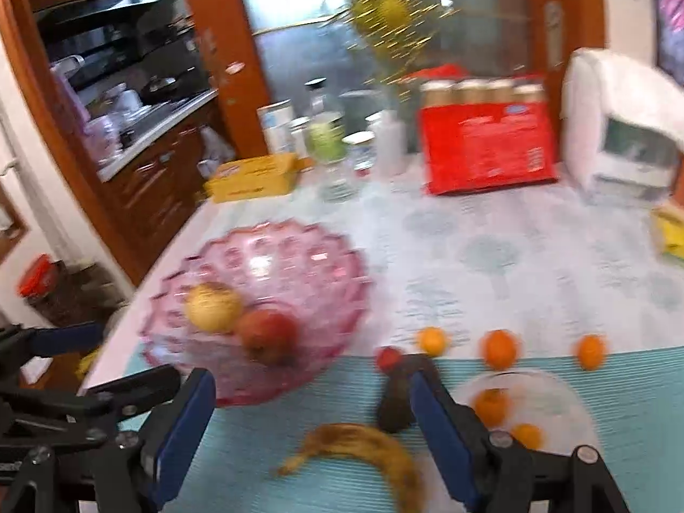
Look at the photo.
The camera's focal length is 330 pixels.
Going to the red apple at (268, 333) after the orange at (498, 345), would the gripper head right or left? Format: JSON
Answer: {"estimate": "left"}
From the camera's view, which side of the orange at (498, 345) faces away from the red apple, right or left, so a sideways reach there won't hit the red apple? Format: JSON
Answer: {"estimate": "right"}
